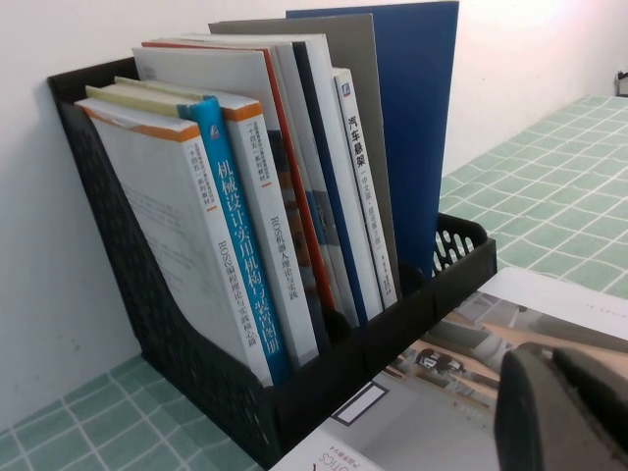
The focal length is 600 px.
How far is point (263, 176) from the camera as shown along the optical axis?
14.80 inches

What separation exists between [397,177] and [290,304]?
173 millimetres

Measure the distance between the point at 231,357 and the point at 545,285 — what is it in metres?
0.278

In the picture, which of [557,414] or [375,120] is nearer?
[557,414]

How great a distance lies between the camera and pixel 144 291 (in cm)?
53.9

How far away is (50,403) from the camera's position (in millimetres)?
595

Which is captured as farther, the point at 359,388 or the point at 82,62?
the point at 82,62

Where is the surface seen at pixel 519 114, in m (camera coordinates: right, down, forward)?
(0.351, -0.221, 1.034)

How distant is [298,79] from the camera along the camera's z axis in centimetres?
37.4

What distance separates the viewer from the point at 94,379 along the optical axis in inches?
24.39

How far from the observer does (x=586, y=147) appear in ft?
2.992

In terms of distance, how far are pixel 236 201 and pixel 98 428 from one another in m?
0.300

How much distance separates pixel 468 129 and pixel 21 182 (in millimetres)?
665

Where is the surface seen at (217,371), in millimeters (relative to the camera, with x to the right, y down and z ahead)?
(-76, 100, 464)

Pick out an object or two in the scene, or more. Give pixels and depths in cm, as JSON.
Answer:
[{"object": "book holder", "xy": [373, 343], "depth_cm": 46.0}]

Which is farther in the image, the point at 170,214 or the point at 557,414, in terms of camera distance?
the point at 170,214

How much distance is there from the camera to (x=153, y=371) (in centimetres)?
61.5

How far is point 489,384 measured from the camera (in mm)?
431
